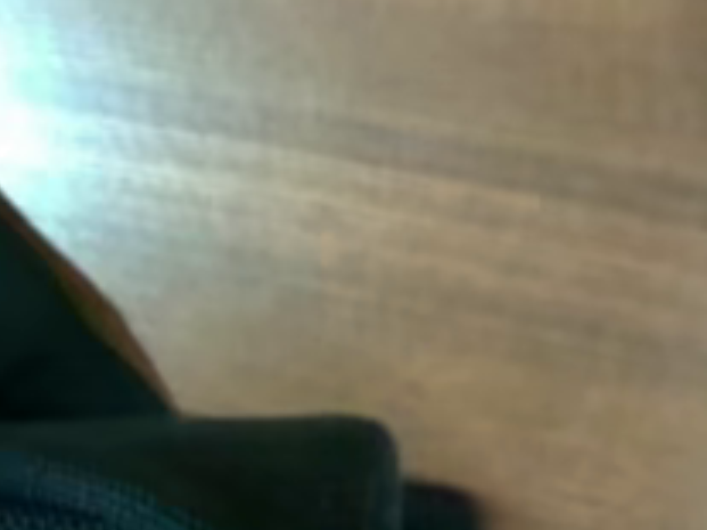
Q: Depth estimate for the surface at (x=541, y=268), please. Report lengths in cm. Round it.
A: I'd say 34 cm.
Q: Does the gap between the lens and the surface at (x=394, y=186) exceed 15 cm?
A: yes
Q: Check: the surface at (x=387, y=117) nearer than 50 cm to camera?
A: yes
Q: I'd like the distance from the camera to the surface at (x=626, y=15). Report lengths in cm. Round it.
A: Maybe 33 cm.
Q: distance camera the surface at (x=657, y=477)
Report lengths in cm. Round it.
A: I'd say 34 cm.
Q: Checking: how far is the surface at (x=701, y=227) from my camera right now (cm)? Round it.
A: 33 cm or so.
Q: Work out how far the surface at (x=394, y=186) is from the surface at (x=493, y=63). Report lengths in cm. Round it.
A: Somewhere around 5 cm.
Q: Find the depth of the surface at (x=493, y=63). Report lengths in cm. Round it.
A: I'd estimate 34 cm.
